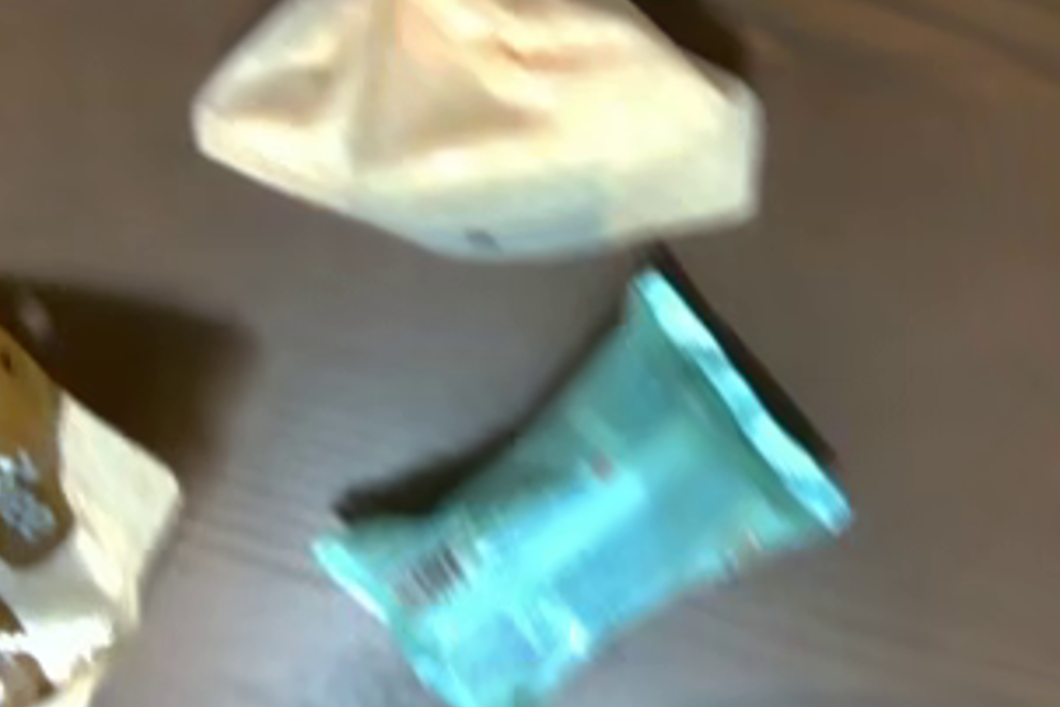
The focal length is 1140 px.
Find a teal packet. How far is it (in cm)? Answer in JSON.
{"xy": [659, 488], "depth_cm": 30.3}
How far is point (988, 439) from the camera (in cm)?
33.5
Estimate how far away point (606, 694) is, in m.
0.347
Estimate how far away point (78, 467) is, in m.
0.297
